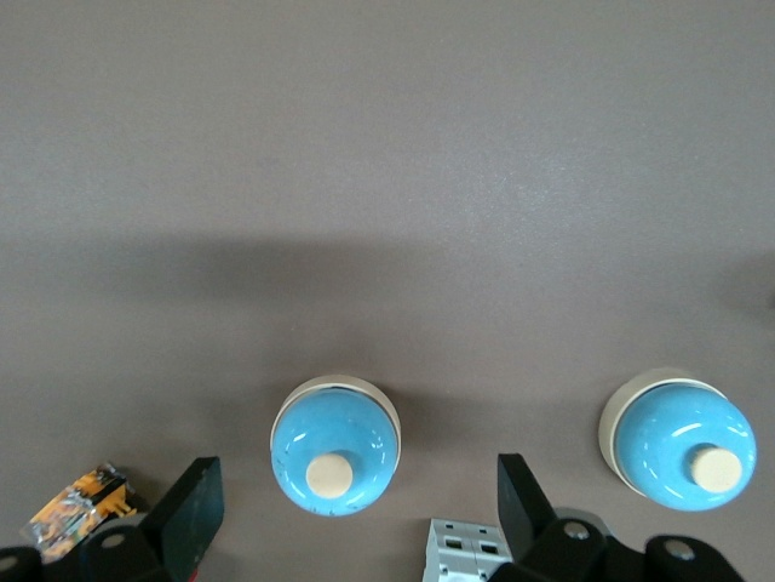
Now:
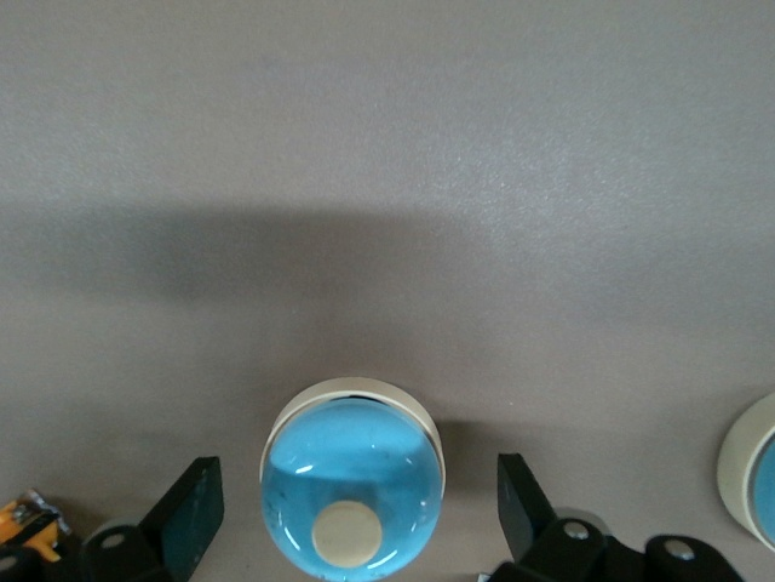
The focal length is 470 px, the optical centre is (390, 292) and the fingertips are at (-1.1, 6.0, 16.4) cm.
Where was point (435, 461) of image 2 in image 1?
[393, 432]
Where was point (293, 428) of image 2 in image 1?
[292, 410]
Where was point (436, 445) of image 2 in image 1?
[394, 421]
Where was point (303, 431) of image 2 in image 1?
[299, 411]
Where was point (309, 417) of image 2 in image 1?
[303, 403]
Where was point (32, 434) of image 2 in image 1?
[107, 421]
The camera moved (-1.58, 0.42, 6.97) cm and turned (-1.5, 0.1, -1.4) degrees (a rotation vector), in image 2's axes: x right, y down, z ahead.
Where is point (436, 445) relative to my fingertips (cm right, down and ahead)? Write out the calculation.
Same point in image 1: (394, 421)
Lens distortion: small
With the camera's turn undone = (394, 421) rotated by (1.5, -0.1, 1.4) degrees = (390, 408)
Parallax in x = 390 − 436 = -46 px
Pixels from centre = 390 − 390 = 0 px
Depth = (focal length × move right − pixels from centre × move ahead) / parallax = (470 × (-1.58) − 0 × 6.97) / (-46) = (-742.6 − 0) / (-46) = -742.6 / (-46) = 16.1 cm
Right of the camera = (x − centre x) × depth / focal length = (436 − 390) × 16.1 / 470 = 1.6 cm
Down from the camera = (y − centre y) × depth / focal length = (445 − 292) × 16.1 / 470 = 5.2 cm
Offset = (right, down, depth) − fingertips = (1.6, 5.2, 16.1) − (-1.1, 6.0, 16.4) = (2.7, -0.8, -0.3) cm
Between the fingers? maybe
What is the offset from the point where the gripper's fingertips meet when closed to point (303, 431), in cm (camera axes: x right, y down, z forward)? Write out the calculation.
Same point in image 1: (299, 411)
Lens distortion: small
With the camera's turn undone = (299, 411) rotated by (1.5, -0.1, 1.4) degrees = (296, 396)
Parallax in y = 396 − 431 = -35 px
Pixels from centre = 396 − 292 = 104 px
Depth = (focal length × move down − pixels from centre × move ahead) / parallax = (470 × 0.42 − 104 × 6.97) / (-35) = (197.4 − 724.88) / (-35) = -527.48 / (-35) = 15.1 cm
Right of the camera = (x − centre x) × depth / focal length = (303 − 390) × 15.1 / 470 = -2.8 cm
Down from the camera = (y − centre y) × depth / focal length = (431 − 292) × 15.1 / 470 = 4.5 cm
Offset = (right, down, depth) − fingertips = (-2.8, 4.5, 15.1) − (-1.1, 6.0, 16.4) = (-1.7, -1.5, -1.3) cm
Between the fingers? maybe
